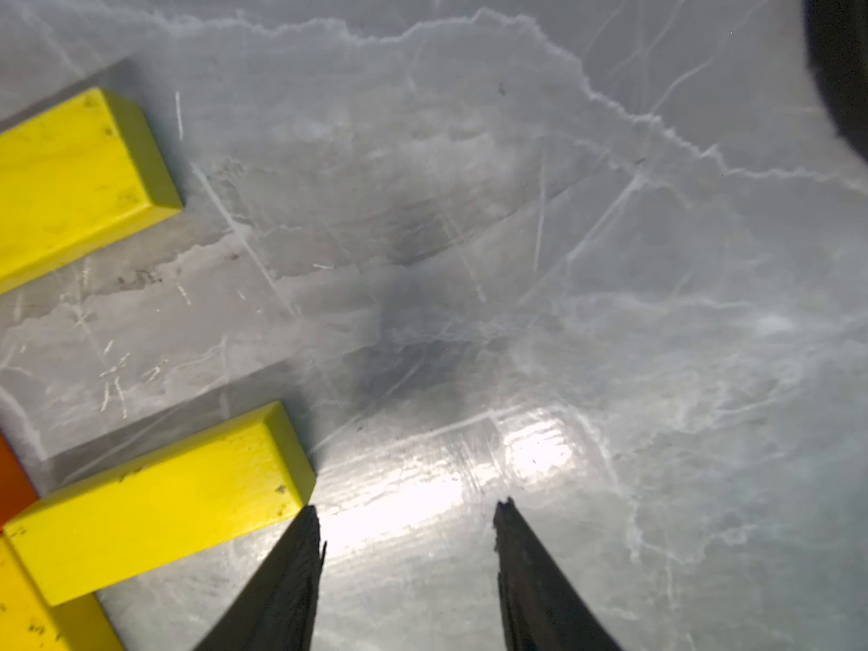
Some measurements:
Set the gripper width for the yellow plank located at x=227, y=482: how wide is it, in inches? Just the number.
1.2
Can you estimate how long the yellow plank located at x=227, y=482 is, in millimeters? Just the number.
92
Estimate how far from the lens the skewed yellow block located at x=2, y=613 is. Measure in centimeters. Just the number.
11.7
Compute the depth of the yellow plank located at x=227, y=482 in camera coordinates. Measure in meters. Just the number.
0.107
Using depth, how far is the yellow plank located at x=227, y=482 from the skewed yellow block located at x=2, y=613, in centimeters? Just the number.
8.9
